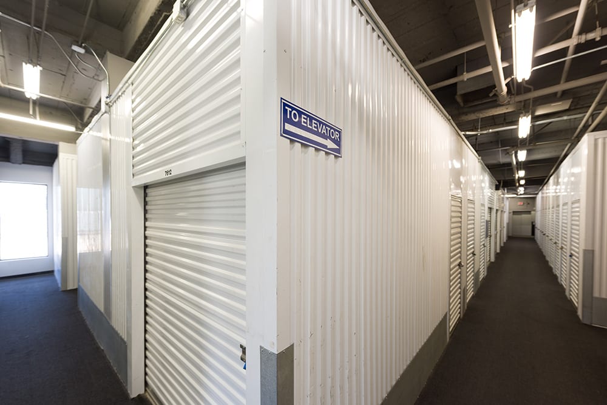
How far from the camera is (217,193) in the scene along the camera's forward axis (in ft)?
5.16

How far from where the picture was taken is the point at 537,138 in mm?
7441

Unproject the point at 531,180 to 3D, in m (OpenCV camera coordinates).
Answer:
(12.97, -1.24, 12.82)

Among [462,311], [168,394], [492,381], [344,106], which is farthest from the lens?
[462,311]

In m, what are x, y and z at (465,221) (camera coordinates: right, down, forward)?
(3.03, 0.36, 4.22)

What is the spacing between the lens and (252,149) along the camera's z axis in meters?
1.09

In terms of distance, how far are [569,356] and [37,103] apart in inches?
422

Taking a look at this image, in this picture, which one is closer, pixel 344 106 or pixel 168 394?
pixel 344 106

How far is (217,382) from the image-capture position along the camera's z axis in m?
1.54

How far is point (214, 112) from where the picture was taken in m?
1.40

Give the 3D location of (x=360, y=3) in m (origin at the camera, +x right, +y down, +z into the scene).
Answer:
(0.40, -1.37, 1.56)

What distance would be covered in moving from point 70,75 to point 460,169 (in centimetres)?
740

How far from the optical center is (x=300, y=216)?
1.13 m

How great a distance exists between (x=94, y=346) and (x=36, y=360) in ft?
1.92

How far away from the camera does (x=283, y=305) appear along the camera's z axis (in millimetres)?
1020

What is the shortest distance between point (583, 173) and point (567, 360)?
3154mm

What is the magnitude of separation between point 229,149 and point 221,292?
0.95 metres

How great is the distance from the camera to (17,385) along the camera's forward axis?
2.65 metres

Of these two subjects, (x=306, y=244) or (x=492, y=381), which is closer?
(x=306, y=244)

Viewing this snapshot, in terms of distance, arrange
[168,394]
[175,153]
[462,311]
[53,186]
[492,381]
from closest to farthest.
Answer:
[175,153]
[168,394]
[492,381]
[462,311]
[53,186]

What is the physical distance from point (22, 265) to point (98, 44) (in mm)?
8233

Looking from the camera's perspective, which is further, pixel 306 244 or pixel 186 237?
pixel 186 237

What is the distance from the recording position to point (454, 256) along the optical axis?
3.67 m
